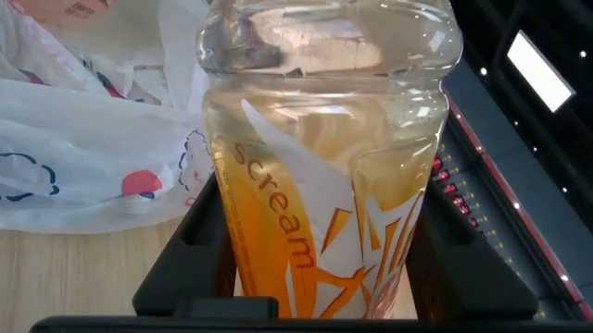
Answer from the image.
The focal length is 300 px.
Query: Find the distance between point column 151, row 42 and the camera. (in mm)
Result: 258 millimeters
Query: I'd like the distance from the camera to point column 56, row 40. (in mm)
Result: 174 millimeters
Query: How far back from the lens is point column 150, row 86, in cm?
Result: 23.6 centimeters
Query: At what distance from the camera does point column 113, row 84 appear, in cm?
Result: 20.4 centimeters
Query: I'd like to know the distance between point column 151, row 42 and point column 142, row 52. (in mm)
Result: 20 millimeters
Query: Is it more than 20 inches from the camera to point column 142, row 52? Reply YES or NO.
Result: NO
